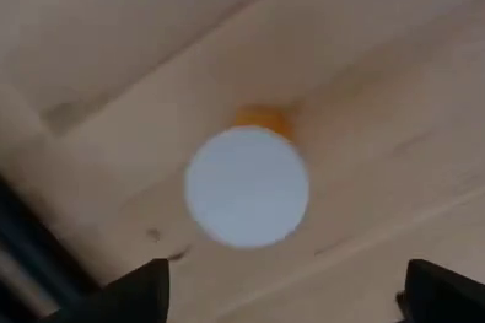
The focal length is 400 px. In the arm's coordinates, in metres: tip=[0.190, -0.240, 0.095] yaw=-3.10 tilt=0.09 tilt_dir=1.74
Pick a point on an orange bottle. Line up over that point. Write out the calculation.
Orange bottle: at (246, 186)
Spot straight below the gripper: (285, 215)
Offset right in the picture ≈ -0.015 m
Offset up in the picture ≈ 0.011 m
Picture right, in the arm's axes = (cos(yaw), sin(yaw)) = (cos(-3.10), sin(-3.10)) = (-0.999, -0.042)
Picture up, in the arm's axes = (-sin(yaw), cos(yaw)) = (0.042, -0.999)
Move = offset right * picture right + offset up * picture up = -0.015 * (-0.999, -0.042) + 0.011 * (0.042, -0.999) = (0.015, -0.010) m
New position = tip + move = (0.190, -0.240) + (0.015, -0.010) = (0.205, -0.250) m
Length of the move = sqrt(0.015^2 + (-0.010)^2) = 0.018 m
Lined up before moving (within 0.02 m)? 0.018 < 0.02, so yes
